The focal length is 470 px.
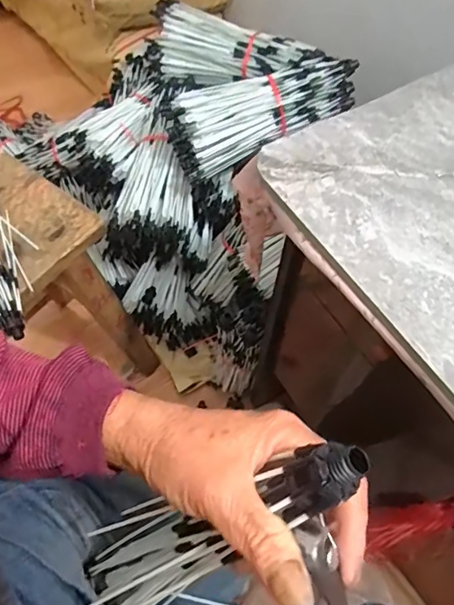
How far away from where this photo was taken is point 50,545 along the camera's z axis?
1.195 feet

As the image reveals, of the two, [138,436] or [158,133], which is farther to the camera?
[158,133]

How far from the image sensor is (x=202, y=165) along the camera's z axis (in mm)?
811

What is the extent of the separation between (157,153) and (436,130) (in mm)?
567

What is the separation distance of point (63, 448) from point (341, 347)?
998 millimetres

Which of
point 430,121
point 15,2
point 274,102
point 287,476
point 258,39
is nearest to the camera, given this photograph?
point 287,476

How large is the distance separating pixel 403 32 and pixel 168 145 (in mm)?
1135

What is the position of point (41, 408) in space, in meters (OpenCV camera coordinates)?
(-0.099, 0.057, 0.254)

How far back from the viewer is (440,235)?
0.388 meters

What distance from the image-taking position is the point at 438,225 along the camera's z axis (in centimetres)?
39.2

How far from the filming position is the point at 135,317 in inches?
38.65

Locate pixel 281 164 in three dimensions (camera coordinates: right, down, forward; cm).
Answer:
(4.8, -12.2, 41.9)

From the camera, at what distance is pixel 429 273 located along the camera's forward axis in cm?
36.9

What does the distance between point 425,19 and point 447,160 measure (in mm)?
1423

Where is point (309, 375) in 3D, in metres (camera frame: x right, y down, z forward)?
(0.211, 0.186, 1.204)

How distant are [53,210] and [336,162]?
1.584ft

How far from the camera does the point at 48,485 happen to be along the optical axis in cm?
41.9

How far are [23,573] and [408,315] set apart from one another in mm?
325

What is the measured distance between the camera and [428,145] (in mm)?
437

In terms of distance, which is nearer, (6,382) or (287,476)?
(287,476)

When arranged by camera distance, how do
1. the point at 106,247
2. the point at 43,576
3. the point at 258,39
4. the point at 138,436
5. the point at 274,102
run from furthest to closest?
1. the point at 106,247
2. the point at 258,39
3. the point at 274,102
4. the point at 43,576
5. the point at 138,436

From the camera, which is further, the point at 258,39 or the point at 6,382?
the point at 258,39

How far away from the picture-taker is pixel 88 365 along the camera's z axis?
27.5cm
